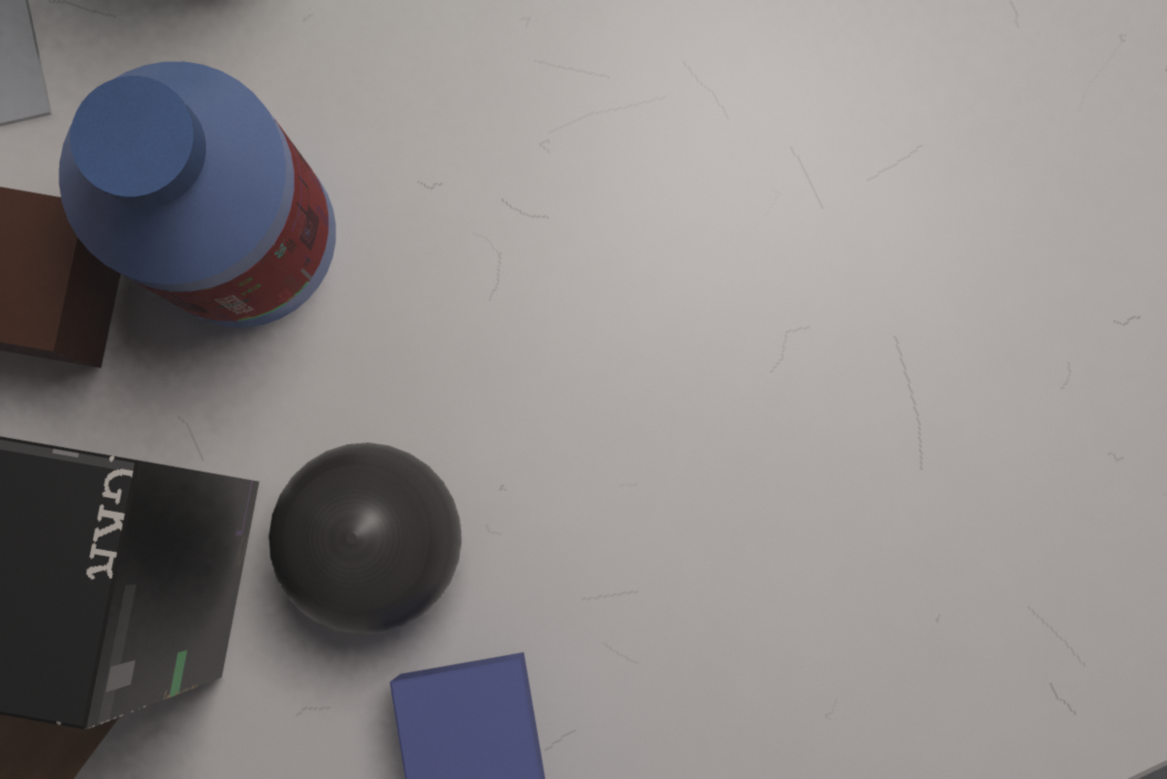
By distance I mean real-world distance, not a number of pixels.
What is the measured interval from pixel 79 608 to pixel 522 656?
0.157 metres

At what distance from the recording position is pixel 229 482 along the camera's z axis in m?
0.451

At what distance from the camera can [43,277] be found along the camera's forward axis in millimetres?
454

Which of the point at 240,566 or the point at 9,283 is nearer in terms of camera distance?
the point at 9,283

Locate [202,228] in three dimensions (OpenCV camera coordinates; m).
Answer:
(-0.098, -0.041, 0.401)

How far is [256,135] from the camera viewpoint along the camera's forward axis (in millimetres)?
409

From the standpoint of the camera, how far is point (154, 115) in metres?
0.379

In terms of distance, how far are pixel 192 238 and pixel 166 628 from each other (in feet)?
0.335

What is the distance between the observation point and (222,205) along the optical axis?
40.1cm

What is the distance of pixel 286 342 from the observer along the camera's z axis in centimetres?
49.7

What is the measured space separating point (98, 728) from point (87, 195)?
0.586 ft

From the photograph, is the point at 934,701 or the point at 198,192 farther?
the point at 934,701

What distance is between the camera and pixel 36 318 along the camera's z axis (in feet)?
1.485

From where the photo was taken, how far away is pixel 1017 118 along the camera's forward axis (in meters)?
0.504

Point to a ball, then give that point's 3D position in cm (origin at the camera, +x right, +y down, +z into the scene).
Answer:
[365,538], at (-6.1, 4.2, 43.5)

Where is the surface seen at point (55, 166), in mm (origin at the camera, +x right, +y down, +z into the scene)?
(-170, -72, 503)

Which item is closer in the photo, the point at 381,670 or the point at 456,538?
the point at 456,538

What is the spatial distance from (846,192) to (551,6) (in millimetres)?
113
